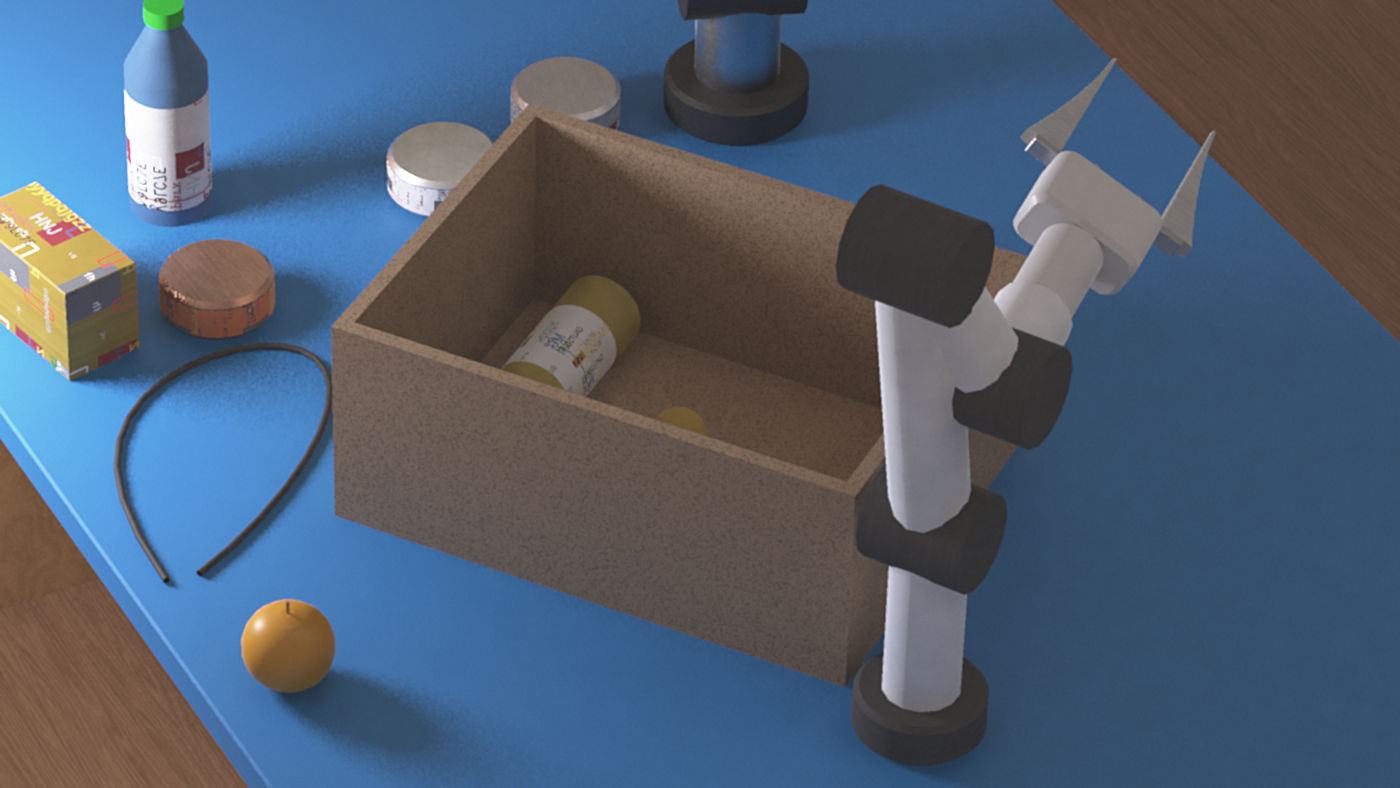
Would you say the can at (x=569, y=90) lies more than 6 metres from where the camera is? Write 1 for yes and 0 for no.
Answer: 0
How far into the scene is the box at (x=64, y=285), counting from the camera (meters)? Leave out the unit.
Answer: 4.29
Depth of the surface at (x=502, y=221) from the viewer (meters)? Leave out the unit.
Answer: 4.31
What is the direct line distance between the box at (x=64, y=285) and the surface at (x=355, y=288) (meters)? Leave out the unit.
Answer: 0.24
Estimate the distance that separates the can at (x=569, y=90) and the surface at (x=105, y=259). In meters, please. Leave out the unit.
Answer: 0.44
Work out how far the surface at (x=739, y=480) is from the camera's viewpoint. In meters, please. Leave out the unit.
Answer: 4.02
What's the 3D distance the surface at (x=502, y=221) to the surface at (x=739, y=480) (meters)? Leave out the unit.
Answer: 0.39
